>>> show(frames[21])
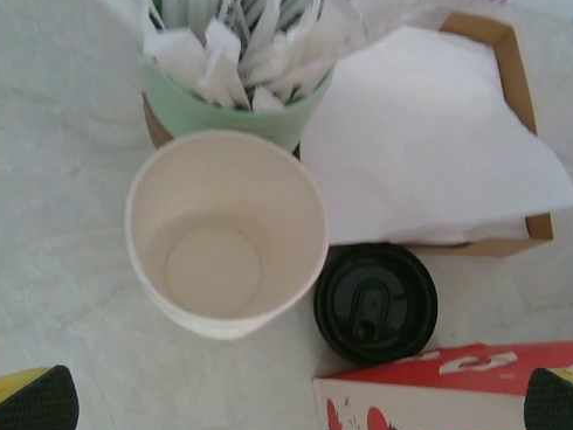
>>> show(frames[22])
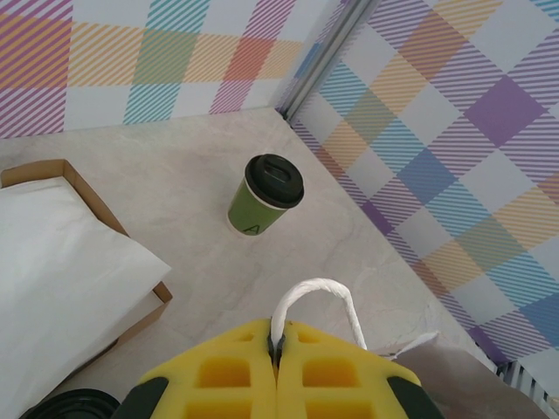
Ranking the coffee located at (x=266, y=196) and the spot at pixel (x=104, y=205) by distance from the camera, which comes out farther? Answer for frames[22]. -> The coffee located at (x=266, y=196)
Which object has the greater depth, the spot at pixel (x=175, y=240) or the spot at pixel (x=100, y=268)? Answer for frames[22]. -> The spot at pixel (x=175, y=240)
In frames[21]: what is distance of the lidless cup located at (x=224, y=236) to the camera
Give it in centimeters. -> 30.2 cm
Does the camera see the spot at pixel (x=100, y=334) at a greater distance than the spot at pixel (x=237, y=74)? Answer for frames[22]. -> No
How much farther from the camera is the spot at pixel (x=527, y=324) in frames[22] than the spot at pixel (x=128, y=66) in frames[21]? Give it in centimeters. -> 27.1 cm
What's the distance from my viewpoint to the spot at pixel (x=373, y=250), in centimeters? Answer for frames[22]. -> 67.1 cm
